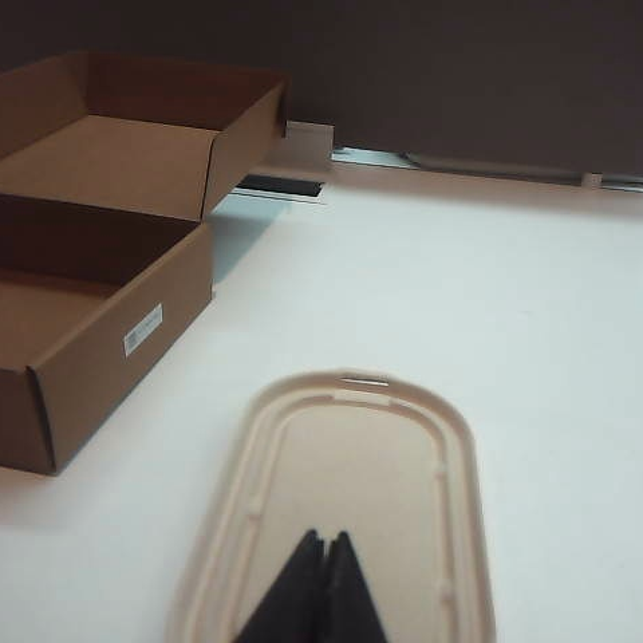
> Tell me whether the jaws would still fall short of the lid seen at (351, 515) once pushed 33 cm along their axis.
(A) No
(B) Yes
A
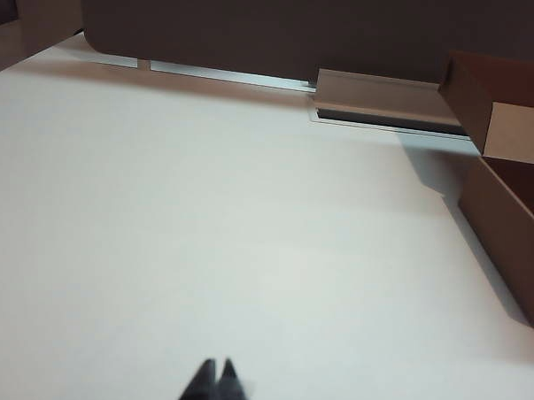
> Tell me whether the jaws would still fall short of the paper box seen at (498, 168) once pushed 50 cm along their axis.
(A) No
(B) Yes
A
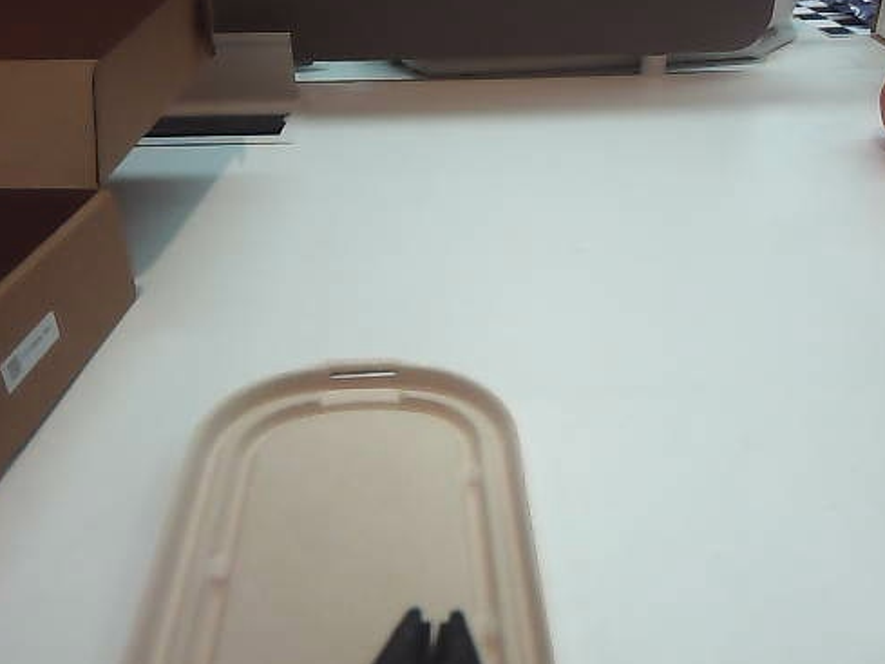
> Tell me whether the jaws would still fall short of the lid seen at (350, 554) once pushed 20 cm along their axis.
(A) No
(B) Yes
A
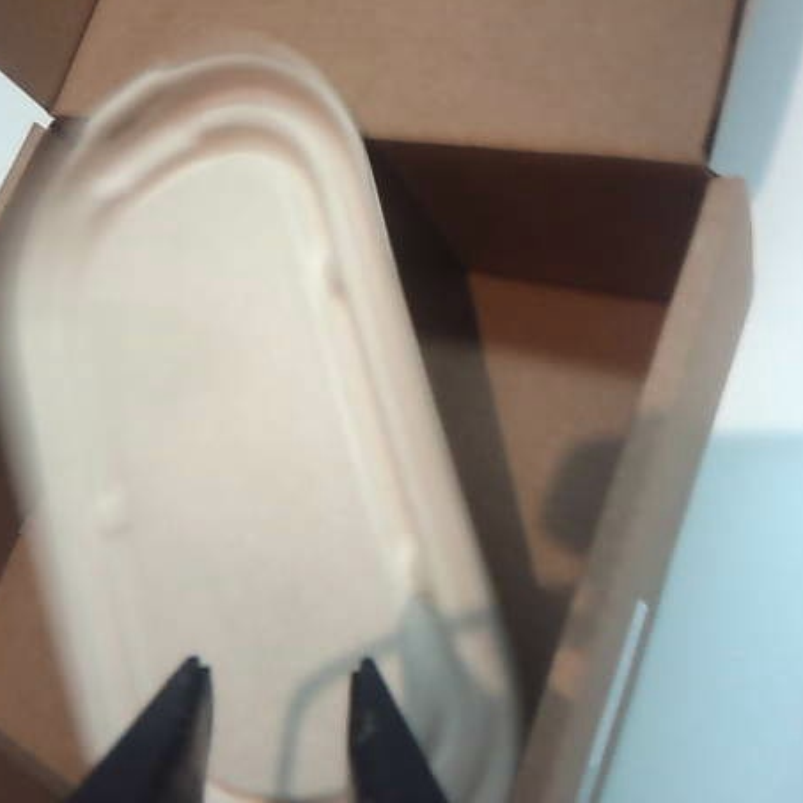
> Tell me whether the jaws would still fall short of the blurred lid seen at (224, 447) once pushed 20 cm along their axis.
(A) No
(B) Yes
A
